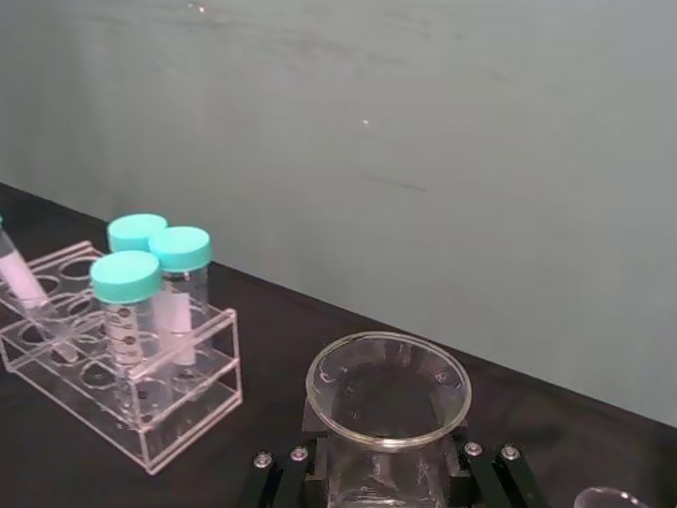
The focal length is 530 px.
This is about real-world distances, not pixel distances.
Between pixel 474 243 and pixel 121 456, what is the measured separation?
582 mm

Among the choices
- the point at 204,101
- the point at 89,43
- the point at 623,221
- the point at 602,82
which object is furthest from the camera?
the point at 89,43

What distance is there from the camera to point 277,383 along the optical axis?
0.387 metres

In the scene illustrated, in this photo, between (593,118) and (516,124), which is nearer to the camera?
(593,118)

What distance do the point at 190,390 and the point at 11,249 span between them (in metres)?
0.146

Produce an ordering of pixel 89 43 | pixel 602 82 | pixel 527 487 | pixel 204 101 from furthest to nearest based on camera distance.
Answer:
1. pixel 89 43
2. pixel 204 101
3. pixel 602 82
4. pixel 527 487

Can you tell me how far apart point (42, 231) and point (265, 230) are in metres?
0.466

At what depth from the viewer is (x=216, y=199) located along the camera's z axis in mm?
1032

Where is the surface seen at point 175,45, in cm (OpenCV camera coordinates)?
(-28.5, -36.6, 91.6)

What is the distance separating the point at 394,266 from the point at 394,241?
0.048 meters

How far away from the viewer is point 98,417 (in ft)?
1.146

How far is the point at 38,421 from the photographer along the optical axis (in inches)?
13.66

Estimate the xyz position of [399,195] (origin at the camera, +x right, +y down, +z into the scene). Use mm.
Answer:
(95, -91, 814)

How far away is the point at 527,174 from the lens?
0.694 meters

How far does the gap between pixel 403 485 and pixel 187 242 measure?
0.683 feet

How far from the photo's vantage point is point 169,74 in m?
0.953

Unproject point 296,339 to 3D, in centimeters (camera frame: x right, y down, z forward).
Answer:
(-3.3, 6.8, 42.9)

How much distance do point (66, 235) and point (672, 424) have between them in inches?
33.00

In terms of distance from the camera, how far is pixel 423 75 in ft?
2.331

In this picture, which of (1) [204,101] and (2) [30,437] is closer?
(2) [30,437]

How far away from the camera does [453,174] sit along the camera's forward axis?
2.466 ft

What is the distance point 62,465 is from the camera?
320 mm

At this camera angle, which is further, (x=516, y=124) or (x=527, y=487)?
(x=516, y=124)
